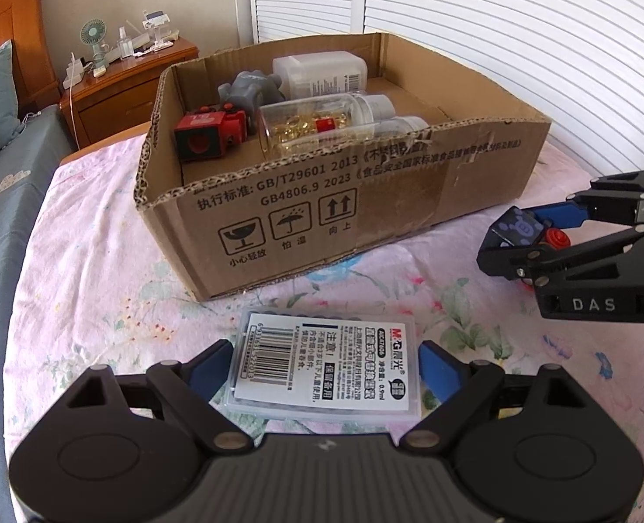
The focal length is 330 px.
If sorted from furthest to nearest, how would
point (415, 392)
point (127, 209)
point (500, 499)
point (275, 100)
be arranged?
point (275, 100), point (127, 209), point (415, 392), point (500, 499)

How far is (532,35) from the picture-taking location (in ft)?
1.064

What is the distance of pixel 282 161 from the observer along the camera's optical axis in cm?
12.9

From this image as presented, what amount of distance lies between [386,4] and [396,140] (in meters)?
0.639

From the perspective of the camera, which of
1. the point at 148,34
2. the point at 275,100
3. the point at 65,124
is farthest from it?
the point at 148,34

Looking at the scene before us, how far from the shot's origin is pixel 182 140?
0.214 meters

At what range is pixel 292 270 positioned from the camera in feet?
0.601

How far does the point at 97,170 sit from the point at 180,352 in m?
0.242

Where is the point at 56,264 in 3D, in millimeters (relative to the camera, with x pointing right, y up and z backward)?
(-215, -1, -198)

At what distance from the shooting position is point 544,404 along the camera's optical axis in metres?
0.065

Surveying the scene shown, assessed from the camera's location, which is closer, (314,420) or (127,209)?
(314,420)

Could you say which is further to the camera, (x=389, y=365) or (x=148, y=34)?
(x=148, y=34)

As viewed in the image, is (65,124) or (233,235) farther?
(65,124)

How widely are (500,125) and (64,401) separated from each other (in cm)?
22.8

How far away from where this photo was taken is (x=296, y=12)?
84.2 cm

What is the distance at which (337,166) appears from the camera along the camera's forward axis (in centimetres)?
13.9

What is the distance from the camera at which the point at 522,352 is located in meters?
0.154

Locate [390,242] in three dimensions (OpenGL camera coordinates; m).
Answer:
(0.043, 0.012, -0.200)

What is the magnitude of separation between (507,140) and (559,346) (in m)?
0.130

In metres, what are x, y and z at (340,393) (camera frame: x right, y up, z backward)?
(0.008, -0.058, -0.134)

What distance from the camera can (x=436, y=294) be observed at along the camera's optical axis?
17.9 centimetres

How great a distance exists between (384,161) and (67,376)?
0.716 feet

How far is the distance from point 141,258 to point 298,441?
18.8cm
